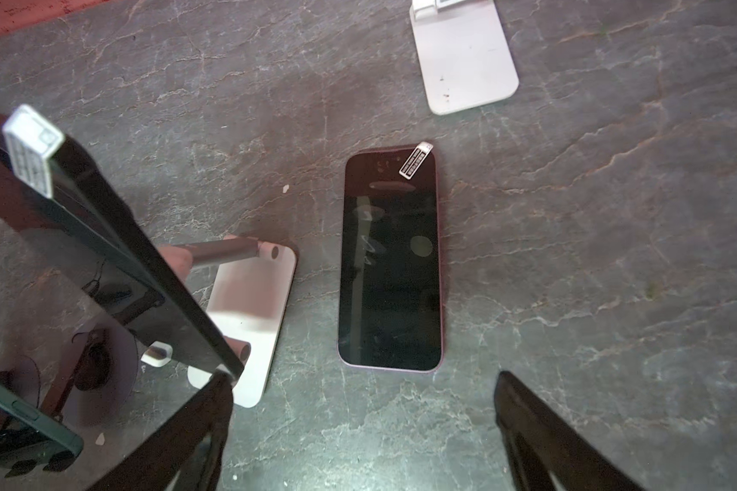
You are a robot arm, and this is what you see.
How far should I advance the hand so its fingertips are level with the flat phone? Reply in plain English.
Answer: Approx. 4.4 inches.
The flat phone is on the left or the right of the end effector? Reply in plain English.
Answer: For the flat phone, it's right.
